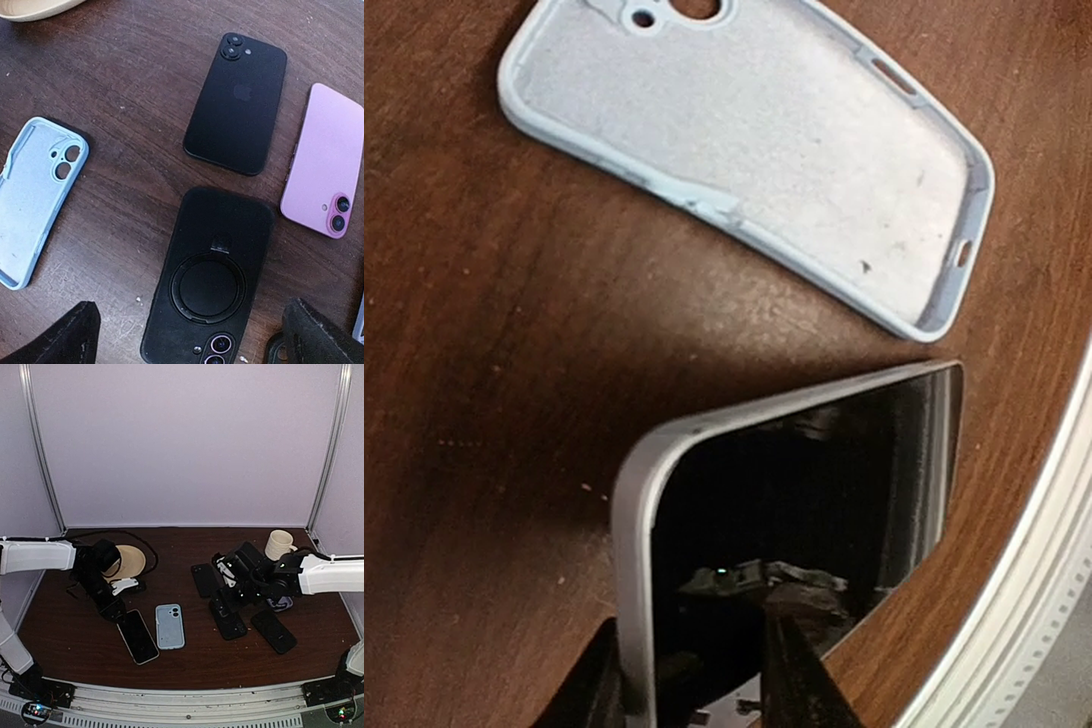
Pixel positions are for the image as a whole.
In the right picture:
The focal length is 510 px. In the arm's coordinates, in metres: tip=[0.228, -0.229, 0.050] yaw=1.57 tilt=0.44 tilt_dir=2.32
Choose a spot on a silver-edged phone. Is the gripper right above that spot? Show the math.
Silver-edged phone: pixel (803, 487)
Where the gripper would land: (699, 644)
Gap right in the picture: about 0.020 m
Gap up in the picture: about 0.033 m
Picture right, in the arm's axes = (cos(yaw), sin(yaw)) = (cos(1.57), sin(1.57)) = (0.001, 1.000)
Picture up, in the arm's axes = (-sin(yaw), cos(yaw)) = (-1.000, 0.001)
Move = gap right * picture right + gap up * picture up = 0.020 * (0.001, 1.000) + 0.033 * (-1.000, 0.001) = (-0.033, 0.020) m
New position = tip + move = (0.228, -0.229) + (-0.033, 0.020) = (0.195, -0.209) m
Distance to move = sqrt((-0.033)^2 + 0.020^2) = 0.039 m
Lined up (within 0.02 m)? 0.039 >= 0.02, so no
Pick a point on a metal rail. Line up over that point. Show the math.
Metal rail: pixel (1090, 499)
Where the gripper would land: (699, 644)
Gap right in the picture: about 0.262 m
Gap up in the picture: about -0.036 m (measured in the arm's xy plane; from this camera angle, the point appears above the landing spot)
Picture right, in the arm's axes = (cos(yaw), sin(yaw)) = (cos(1.57), sin(1.57)) = (0.001, 1.000)
Picture up, in the arm's axes = (-sin(yaw), cos(yaw)) = (-1.000, 0.001)
Move = gap right * picture right + gap up * picture up = 0.262 * (0.001, 1.000) + (-0.036) * (-1.000, 0.001) = (0.036, 0.262) m
New position = tip + move = (0.228, -0.229) + (0.036, 0.262) = (0.264, 0.033) m
Distance to move = sqrt(0.036^2 + 0.262^2) = 0.264 m
Already lined up (within 0.02 m)? 0.264 >= 0.02, so no
